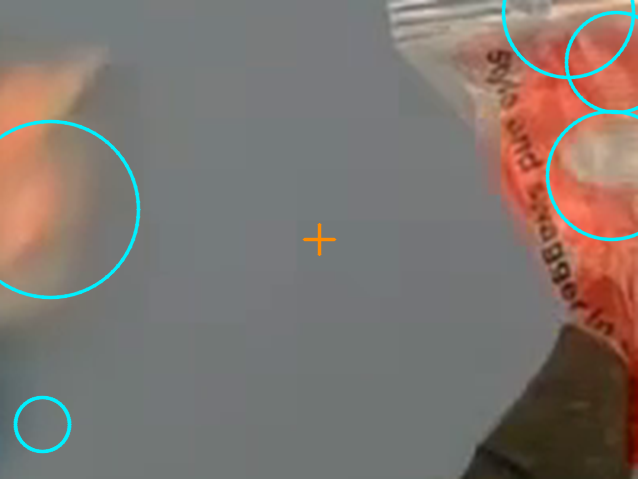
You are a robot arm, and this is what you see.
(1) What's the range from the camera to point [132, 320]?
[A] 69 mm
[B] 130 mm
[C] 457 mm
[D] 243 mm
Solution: [D]
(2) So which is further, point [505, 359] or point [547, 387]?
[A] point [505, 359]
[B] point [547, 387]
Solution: [A]
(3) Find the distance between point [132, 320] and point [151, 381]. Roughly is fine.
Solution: 15 mm
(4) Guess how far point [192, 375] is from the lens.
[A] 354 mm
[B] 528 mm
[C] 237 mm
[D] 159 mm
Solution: [C]
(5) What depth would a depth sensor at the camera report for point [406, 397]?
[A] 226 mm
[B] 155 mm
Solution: [A]
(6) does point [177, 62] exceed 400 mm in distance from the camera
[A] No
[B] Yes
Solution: [A]
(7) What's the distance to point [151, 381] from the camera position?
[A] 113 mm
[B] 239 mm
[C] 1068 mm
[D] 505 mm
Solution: [B]
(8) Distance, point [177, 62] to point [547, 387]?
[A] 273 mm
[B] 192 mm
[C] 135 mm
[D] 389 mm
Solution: [B]
